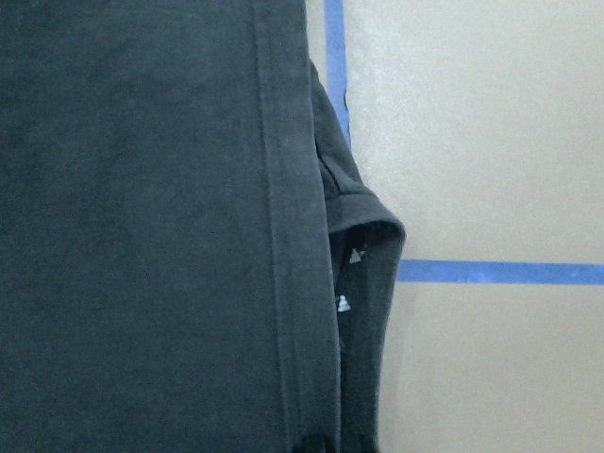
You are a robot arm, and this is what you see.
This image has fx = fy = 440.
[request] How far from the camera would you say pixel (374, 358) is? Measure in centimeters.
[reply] 17.0 cm
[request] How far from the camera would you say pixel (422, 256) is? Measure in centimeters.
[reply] 19.5 cm
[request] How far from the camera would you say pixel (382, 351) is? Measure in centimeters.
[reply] 17.3 cm
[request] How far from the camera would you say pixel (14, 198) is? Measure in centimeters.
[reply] 16.7 cm
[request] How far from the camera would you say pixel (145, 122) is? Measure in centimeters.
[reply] 17.8 cm
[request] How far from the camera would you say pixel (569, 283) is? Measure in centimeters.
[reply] 20.3 cm
